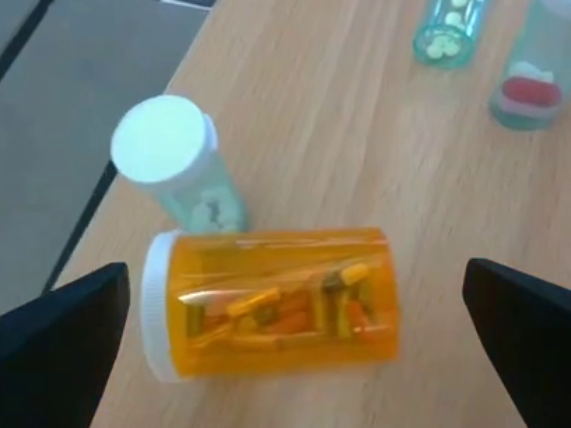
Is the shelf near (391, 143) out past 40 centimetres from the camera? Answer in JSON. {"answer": false}
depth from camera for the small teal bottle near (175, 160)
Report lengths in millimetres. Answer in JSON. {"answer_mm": 112}
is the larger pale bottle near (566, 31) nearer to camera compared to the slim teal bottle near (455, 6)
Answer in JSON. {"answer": true}
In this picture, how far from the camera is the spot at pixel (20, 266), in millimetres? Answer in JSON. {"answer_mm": 1245}
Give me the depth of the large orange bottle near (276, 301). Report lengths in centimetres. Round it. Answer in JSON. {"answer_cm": 13}
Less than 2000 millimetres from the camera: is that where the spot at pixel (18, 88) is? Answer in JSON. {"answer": true}
